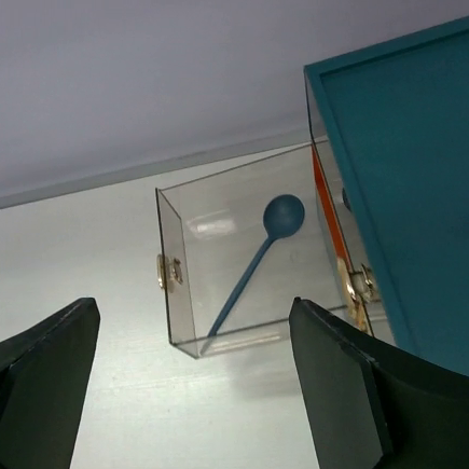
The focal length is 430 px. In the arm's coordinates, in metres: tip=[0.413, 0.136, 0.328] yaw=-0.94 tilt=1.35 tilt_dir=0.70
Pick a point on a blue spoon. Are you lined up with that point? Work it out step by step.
Blue spoon: pixel (254, 266)
Spot straight below the gripper: (287, 414)
Error right in the picture ≈ -0.022 m
Error up in the picture ≈ 0.165 m
Picture right, in the arm's axes = (cos(yaw), sin(yaw)) = (cos(-0.94), sin(-0.94)) = (0.590, -0.808)
Picture up, in the arm's axes = (-sin(yaw), cos(yaw)) = (0.808, 0.590)
Move = error right × picture right + error up × picture up = -0.022 × (0.590, -0.808) + 0.165 × (0.808, 0.590) = (0.120, 0.115) m
Goal = tip + move = (0.413, 0.136) + (0.120, 0.115) = (0.533, 0.251) m
Length of the move = √(0.120² + 0.115²) = 0.166 m
Lined up (within 0.02 m)? 0.166 ≥ 0.02, so no
